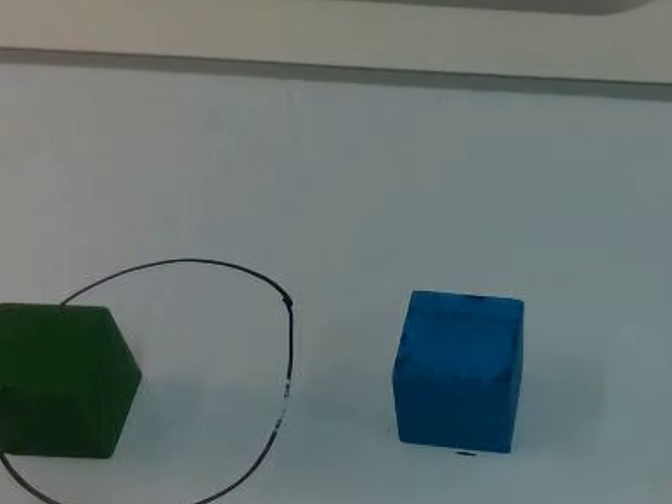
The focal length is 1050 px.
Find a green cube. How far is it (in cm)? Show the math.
Location: (51, 378)
Opposite edges: (47, 454), (52, 305)
Span in pixels = sqrt((52 - 47)^2 + (454 - 305)^2) = 149 px
Actual span ≈ 6.6 cm
Depth = focal length * actual span / span in pixels = 1050 * 6.6 / 149 = 46.5 cm
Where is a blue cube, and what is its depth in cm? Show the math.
Location: (459, 357)
Opposite edges: (451, 447), (464, 295)
Span in pixels = sqrt((464 - 451)^2 + (447 - 295)^2) = 153 px
Actual span ≈ 6.8 cm
Depth = focal length * actual span / span in pixels = 1050 * 6.8 / 153 = 46.7 cm
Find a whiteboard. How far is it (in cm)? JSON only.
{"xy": [368, 193], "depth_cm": 58.9}
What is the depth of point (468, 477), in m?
0.463
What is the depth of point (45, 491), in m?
0.470
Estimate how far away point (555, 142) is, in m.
0.610
